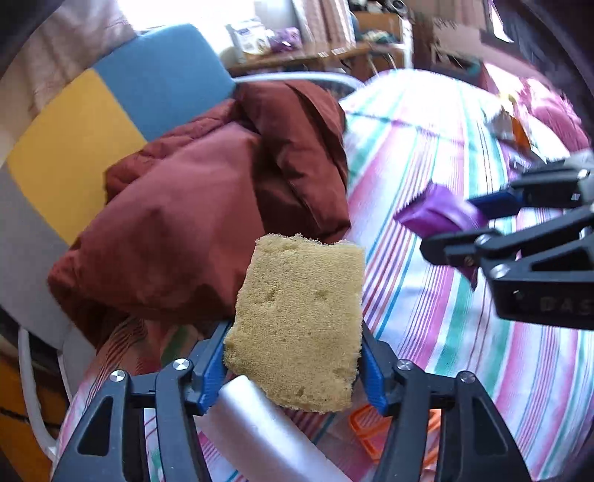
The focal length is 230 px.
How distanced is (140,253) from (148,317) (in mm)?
50

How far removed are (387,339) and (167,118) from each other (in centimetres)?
76.2

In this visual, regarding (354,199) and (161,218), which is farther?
(354,199)

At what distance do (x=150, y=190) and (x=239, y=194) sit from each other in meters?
0.074

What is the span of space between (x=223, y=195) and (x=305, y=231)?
71 millimetres

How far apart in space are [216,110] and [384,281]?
0.531 m

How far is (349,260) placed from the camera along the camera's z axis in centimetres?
10.1

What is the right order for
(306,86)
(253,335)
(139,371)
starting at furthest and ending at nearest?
1. (306,86)
2. (139,371)
3. (253,335)

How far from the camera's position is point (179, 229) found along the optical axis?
127mm

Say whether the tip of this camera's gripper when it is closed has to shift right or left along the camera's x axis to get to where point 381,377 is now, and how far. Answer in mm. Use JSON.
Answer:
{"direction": "right", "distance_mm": 33}

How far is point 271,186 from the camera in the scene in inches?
6.80

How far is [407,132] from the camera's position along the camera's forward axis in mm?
248

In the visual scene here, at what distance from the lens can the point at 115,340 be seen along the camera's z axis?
0.568 feet

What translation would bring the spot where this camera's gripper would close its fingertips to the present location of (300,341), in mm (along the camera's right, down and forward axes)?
(5, 2, -42)

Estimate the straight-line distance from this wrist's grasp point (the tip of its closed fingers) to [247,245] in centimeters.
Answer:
4.9

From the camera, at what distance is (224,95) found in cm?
62.3

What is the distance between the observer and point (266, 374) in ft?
0.282

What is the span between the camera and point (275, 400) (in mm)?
83

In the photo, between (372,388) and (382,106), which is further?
(382,106)

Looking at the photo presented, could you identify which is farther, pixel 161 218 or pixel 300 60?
pixel 300 60

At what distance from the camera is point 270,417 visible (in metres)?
0.079

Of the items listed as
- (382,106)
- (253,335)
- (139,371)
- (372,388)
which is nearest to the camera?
(372,388)

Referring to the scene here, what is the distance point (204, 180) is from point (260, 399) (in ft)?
0.457

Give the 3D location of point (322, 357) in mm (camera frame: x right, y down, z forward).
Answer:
(13, 43, 85)

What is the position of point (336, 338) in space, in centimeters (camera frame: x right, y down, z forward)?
(1.9, 3.5, 8.7)

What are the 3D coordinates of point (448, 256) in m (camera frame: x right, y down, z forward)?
(0.077, 0.001, 0.090)

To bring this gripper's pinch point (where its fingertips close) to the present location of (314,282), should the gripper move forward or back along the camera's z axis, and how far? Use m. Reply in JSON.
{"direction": "back", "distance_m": 0.031}
